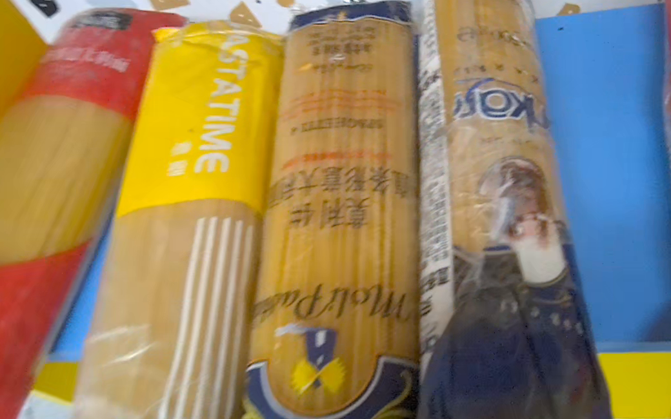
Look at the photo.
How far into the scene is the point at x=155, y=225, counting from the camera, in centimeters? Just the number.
20.2
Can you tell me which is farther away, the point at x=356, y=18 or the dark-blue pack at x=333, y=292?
point at x=356, y=18
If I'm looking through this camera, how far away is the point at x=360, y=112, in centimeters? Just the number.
22.2
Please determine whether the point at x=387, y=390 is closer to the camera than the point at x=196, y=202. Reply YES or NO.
YES
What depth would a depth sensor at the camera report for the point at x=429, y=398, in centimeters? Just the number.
12.8
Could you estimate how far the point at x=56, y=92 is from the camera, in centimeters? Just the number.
27.5
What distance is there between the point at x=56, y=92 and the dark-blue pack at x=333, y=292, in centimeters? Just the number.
21.5
